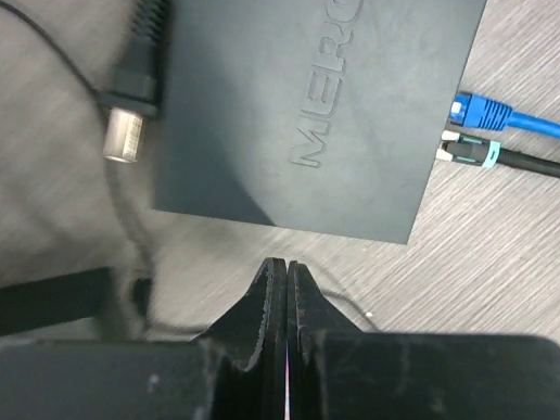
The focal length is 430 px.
Is the separation between the point at [429, 46] and the camera under 20 cm? Answer yes or no. Answer: Yes.
Say the depth of the point at [453, 137]. Answer in cm. Use a full sentence. Answer: The distance between the camera and the point at [453, 137] comes out to 17.1 cm.
More than 7.7 cm between the camera and the point at [227, 268]? Answer yes or no. Answer: Yes.
Tell me if the point at [52, 24] is nearer to the camera than 29 cm. Answer yes or no. Answer: Yes.
